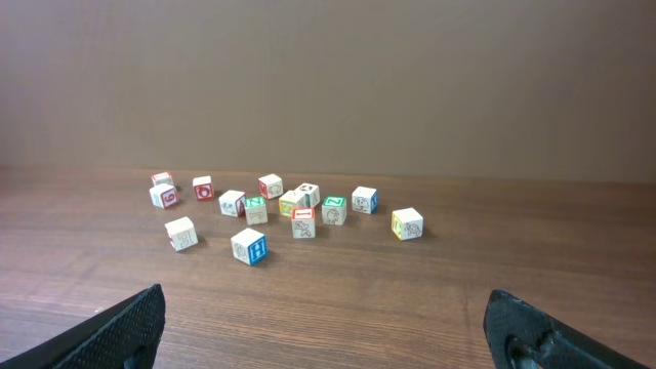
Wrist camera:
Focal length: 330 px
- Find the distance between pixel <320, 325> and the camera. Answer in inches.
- 12.6 inches.
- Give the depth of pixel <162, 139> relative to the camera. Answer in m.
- 0.685 meters.
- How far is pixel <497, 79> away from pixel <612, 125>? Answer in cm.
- 19.8 centimeters.
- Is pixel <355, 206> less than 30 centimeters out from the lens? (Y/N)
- N.
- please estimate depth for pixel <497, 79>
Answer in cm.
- 52.3 centimeters.
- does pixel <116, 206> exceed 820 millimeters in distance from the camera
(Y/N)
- N.
